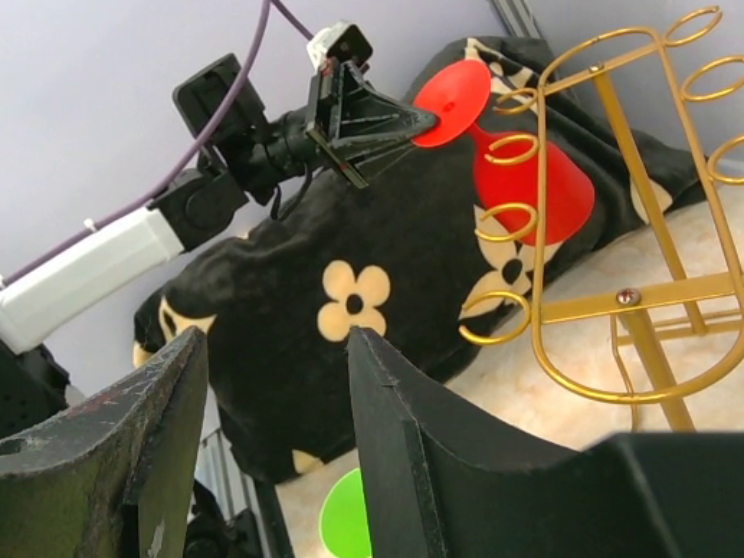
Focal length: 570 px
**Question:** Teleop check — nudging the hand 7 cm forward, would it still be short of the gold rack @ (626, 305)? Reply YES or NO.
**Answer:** NO

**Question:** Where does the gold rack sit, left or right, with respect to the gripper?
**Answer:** Right

